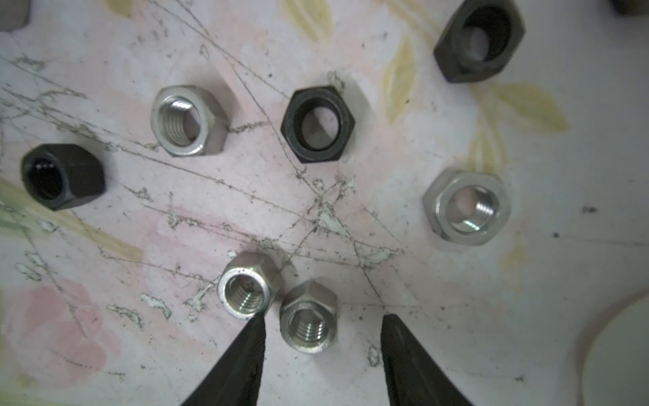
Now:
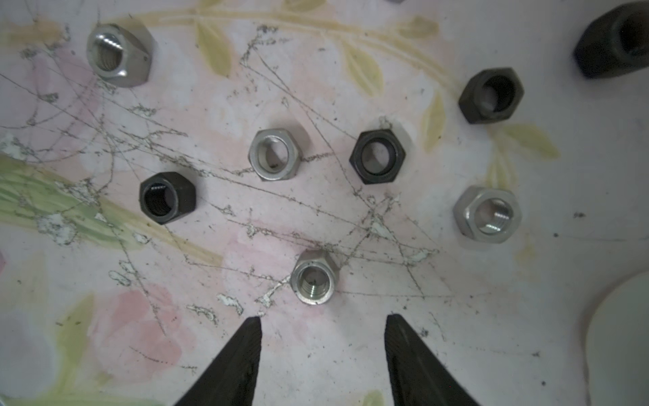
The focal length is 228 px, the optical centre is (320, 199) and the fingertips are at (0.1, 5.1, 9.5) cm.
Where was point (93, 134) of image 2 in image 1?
out of view
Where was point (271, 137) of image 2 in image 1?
[177, 97]
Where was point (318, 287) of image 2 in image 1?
[253, 297]
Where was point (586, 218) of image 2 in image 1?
[598, 214]
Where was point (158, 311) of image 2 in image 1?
[76, 311]
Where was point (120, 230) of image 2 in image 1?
[22, 216]
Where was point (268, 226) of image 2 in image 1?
[193, 215]
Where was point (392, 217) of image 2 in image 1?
[345, 207]
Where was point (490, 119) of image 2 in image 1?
[474, 74]
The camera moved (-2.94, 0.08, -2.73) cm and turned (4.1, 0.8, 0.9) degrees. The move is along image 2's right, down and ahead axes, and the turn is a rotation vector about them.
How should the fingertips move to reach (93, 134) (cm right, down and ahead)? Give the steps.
Match in image 1: out of view, so can't triangulate
Depth: about 13.2 cm
Right of the camera: about -13.2 cm
Down from the camera: about -3.5 cm
Offset = (right, down, depth) - fingertips = (-13.2, -3.5, 13.2) - (0.1, 5.1, 9.5) = (-13.3, -8.6, 3.7) cm
Between the fingers? no
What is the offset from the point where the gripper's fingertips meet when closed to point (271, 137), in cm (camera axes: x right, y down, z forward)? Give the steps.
Match in image 1: (177, 97)
Lens distortion: small
With the camera's turn undone = (177, 97) rotated by (-4.1, -0.8, -0.9) degrees = (175, 117)
Disparity in x = 175 - 271 = -96 px
Pixels from centre = 175 - 320 = -145 px
Depth = (focal length * move right - pixels from centre * move ahead) / disparity = (228 * (-2.94) - (-145) * (-2.73)) / (-96) = (-670.32 - 395.85) / (-96) = -1066.17 / (-96) = 11.1 cm
Right of the camera: about -2.4 cm
Down from the camera: about -2.8 cm
Offset = (right, down, depth) - fingertips = (-2.4, -2.8, 11.1) - (0.1, 5.1, 9.5) = (-2.5, -7.9, 1.6) cm
Between the fingers? no
